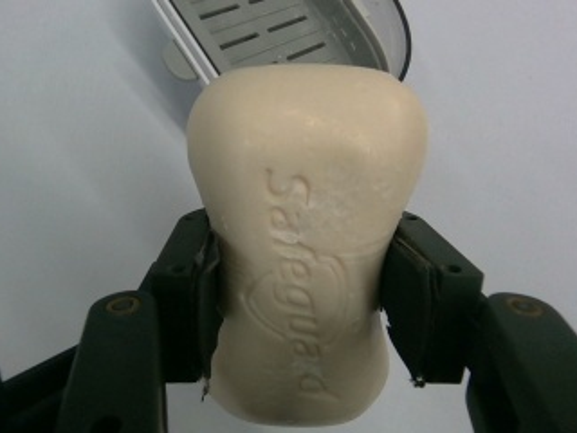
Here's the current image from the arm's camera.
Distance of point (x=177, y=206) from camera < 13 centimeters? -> no
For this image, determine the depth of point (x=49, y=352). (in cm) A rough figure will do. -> 18
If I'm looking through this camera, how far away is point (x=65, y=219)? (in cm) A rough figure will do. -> 19
